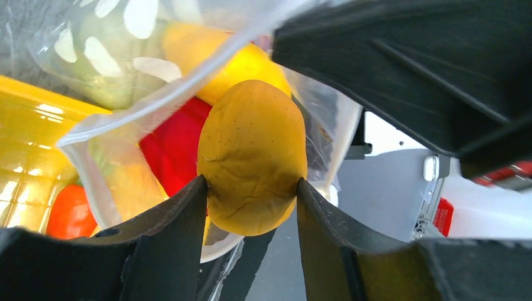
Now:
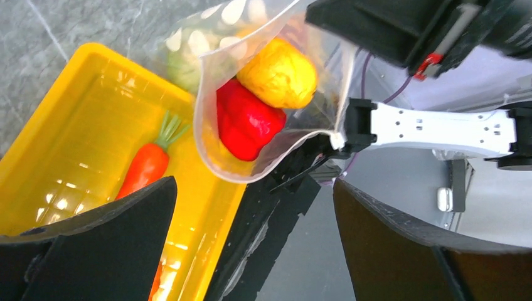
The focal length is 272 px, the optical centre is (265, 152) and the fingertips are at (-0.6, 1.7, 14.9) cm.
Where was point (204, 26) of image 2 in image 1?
[103, 30]
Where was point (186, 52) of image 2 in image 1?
[88, 67]
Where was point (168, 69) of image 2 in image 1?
[75, 84]
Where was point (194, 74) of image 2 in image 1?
[113, 92]
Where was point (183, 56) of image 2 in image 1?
[86, 70]
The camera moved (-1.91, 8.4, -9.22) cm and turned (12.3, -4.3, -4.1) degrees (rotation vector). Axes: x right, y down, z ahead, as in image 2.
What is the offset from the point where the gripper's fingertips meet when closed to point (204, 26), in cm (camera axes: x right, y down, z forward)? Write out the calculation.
In image 1: (103, 30)
Lens distortion: small
Without the rotation = (103, 30) rotated by (-12.3, 4.3, 4.1) degrees = (146, 89)
Parallax in y = 89 − 26 = 63 px
Pixels from centre = 89 − 152 = -63 px
Depth = (focal length × move down − pixels from centre × move ahead) ÷ parallax = (272 × 8.4 − (-63) × (-9.22)) ÷ 63 = (2284.8 − 580.86) ÷ 63 = 1703.94 ÷ 63 = 27.0 cm
Right of the camera ≈ -6.1 cm
Down from the camera ≈ -12.7 cm
From the fingertips = (right, down, depth) − fingertips = (-6.1, -12.7, 27.0) − (-0.6, 1.7, 14.9) = (-5.5, -14.4, 12.1) cm
Between the fingers? no
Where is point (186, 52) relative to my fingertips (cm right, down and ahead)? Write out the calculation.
In image 1: (88, 67)
Lens distortion: small
Without the rotation = (88, 67) rotated by (-12.3, 4.3, 4.1) degrees = (127, 120)
Parallax in y = 120 − 52 = 68 px
Pixels from centre = 120 − 152 = -32 px
Depth = (focal length × move down − pixels from centre × move ahead) ÷ parallax = (272 × 8.4 − (-32) × (-9.22)) ÷ 68 = (2284.8 − 295.04) ÷ 68 = 1989.76 ÷ 68 = 29.3 cm
Right of the camera = (x − centre x) × depth ÷ focal length = (186 − 265) × 29.3 ÷ 272 = -8.5 cm
Down from the camera = (y − centre y) × depth ÷ focal length = (52 − 152) × 29.3 ÷ 272 = -10.8 cm
From the fingertips = (right, down, depth) − fingertips = (-8.5, -10.8, 29.3) − (-0.6, 1.7, 14.9) = (-7.9, -12.5, 14.4) cm
Between the fingers? no
